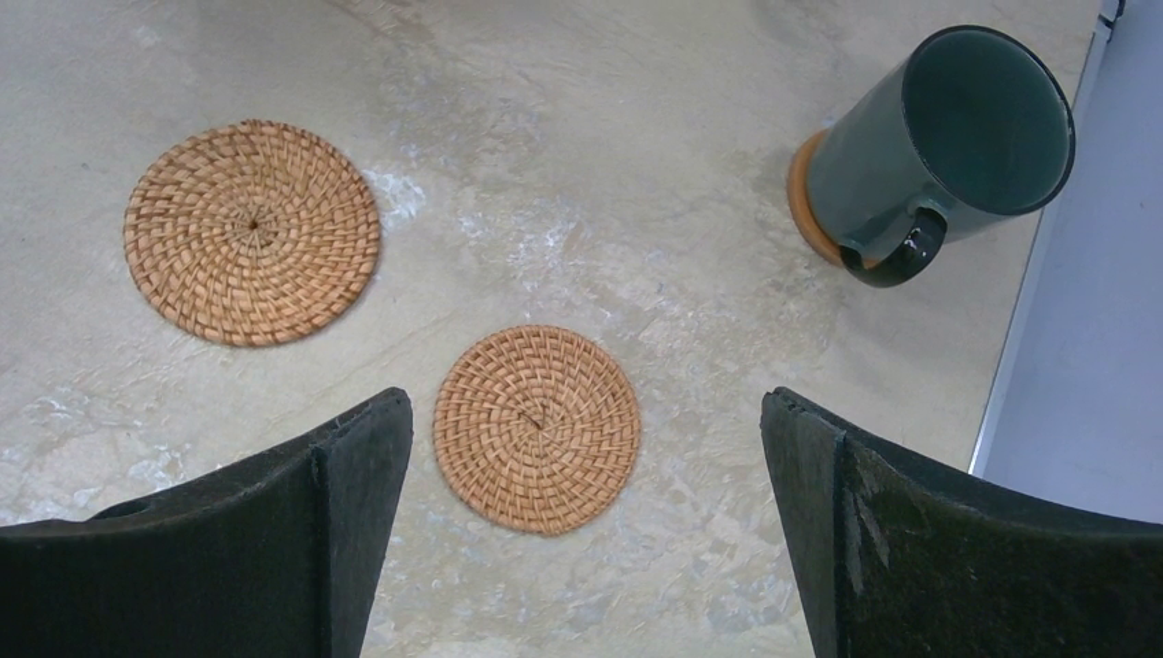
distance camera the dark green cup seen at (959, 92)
~298mm
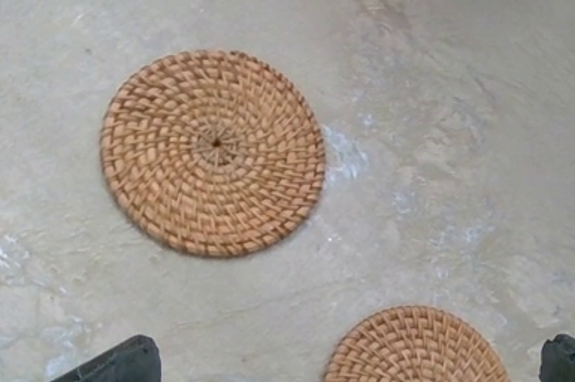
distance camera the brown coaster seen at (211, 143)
~314mm
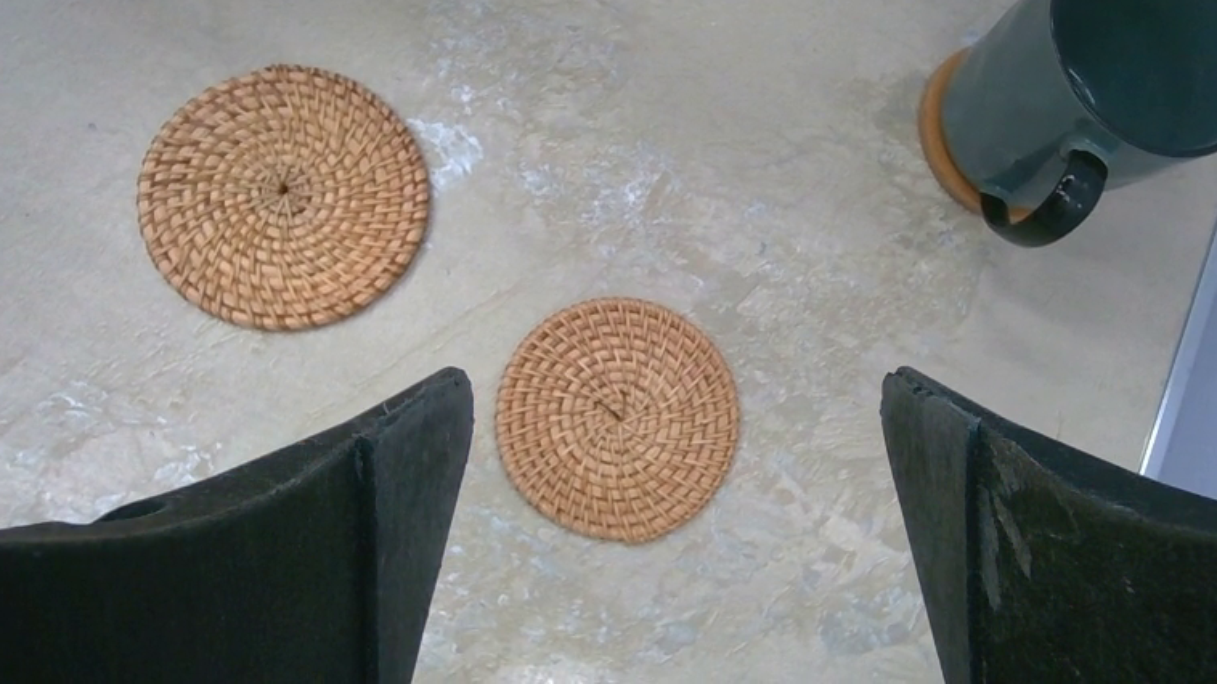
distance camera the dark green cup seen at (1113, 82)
~312mm
